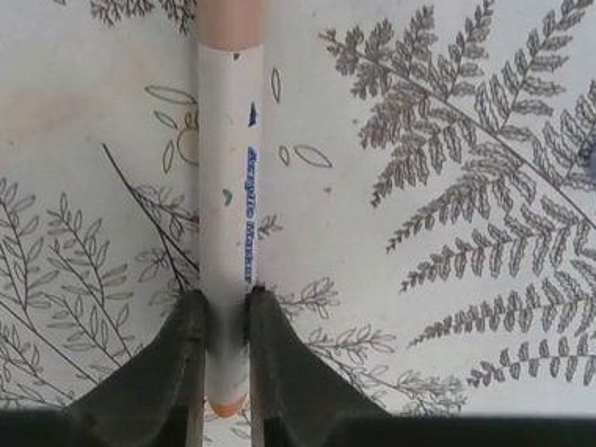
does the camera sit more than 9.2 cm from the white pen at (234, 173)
yes
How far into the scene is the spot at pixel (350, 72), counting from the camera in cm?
12.8 cm
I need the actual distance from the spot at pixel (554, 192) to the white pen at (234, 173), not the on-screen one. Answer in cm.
7.5 cm
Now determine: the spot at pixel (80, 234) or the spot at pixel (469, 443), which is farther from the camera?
the spot at pixel (80, 234)
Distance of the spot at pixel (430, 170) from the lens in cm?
14.0 cm
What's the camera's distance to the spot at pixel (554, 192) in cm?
14.7 cm
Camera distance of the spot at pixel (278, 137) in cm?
13.2 cm
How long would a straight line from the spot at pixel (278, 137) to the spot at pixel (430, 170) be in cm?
3.5 cm
